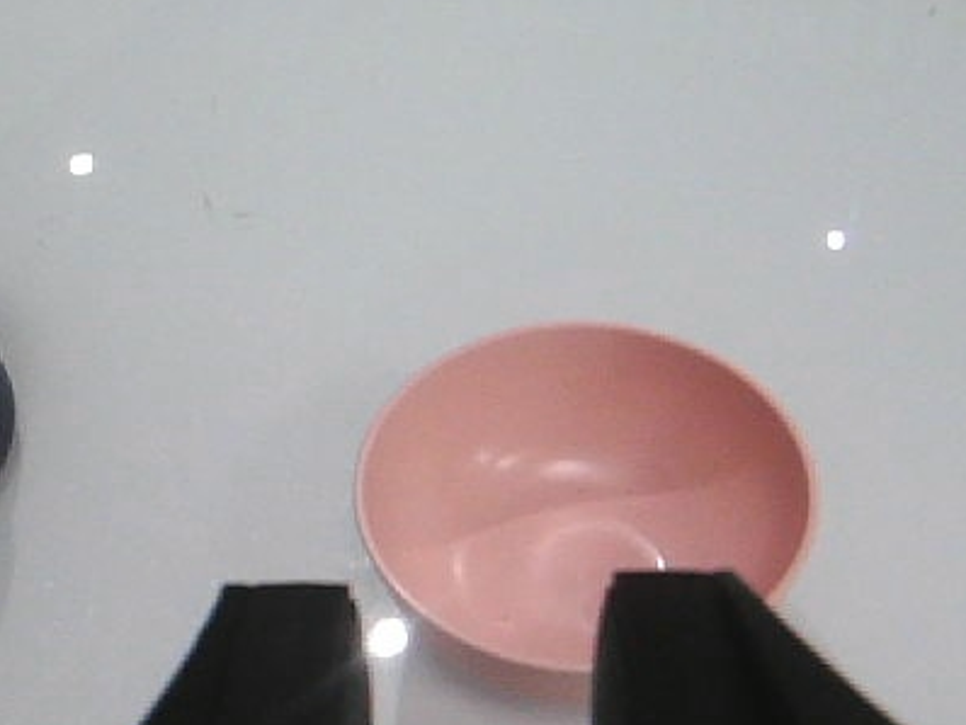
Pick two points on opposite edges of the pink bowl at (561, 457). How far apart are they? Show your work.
Actual size ~ 13.2 cm
Edge pixels: (380, 569), (774, 406)
Size in pixels = sqrt((774 - 380)**2 + (569 - 406)**2) = 426 px
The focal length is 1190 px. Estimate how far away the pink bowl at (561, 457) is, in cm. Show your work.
Distance = focal length * actual size / size in pixels = 1190 * 13.2 / 426 = 36.9 cm
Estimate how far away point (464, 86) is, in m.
0.641
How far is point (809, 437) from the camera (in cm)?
43.6
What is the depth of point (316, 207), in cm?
56.4
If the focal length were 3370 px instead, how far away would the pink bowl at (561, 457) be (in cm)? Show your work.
Distance = focal length * actual size / size in pixels = 3370 * 13.2 / 426 = 104.4 cm
